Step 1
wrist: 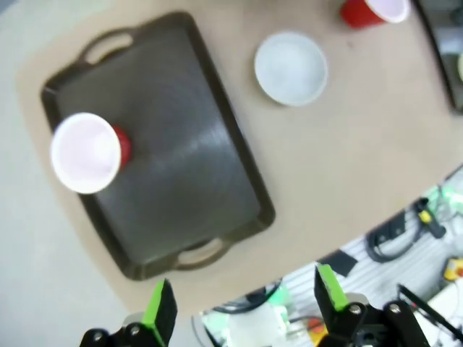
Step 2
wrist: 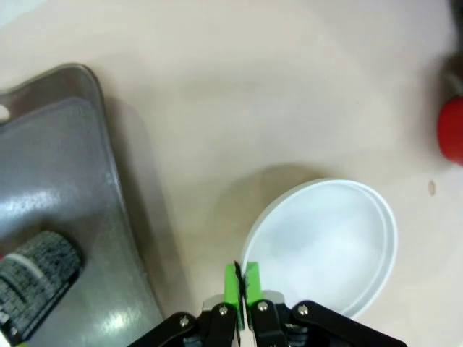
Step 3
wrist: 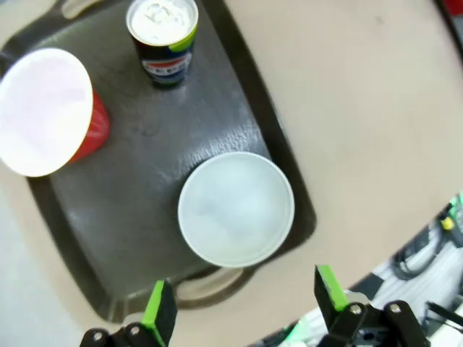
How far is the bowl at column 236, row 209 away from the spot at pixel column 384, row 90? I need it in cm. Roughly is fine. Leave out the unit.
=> 29
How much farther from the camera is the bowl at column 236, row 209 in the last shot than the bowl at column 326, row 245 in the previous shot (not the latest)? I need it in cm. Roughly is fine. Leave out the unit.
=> 11
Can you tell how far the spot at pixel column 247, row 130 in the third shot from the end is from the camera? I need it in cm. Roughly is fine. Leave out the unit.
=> 42
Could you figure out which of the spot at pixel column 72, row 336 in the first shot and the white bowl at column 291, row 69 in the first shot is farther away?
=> spot at pixel column 72, row 336 in the first shot
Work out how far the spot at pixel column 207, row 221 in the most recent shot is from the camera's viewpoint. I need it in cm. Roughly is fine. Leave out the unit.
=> 28
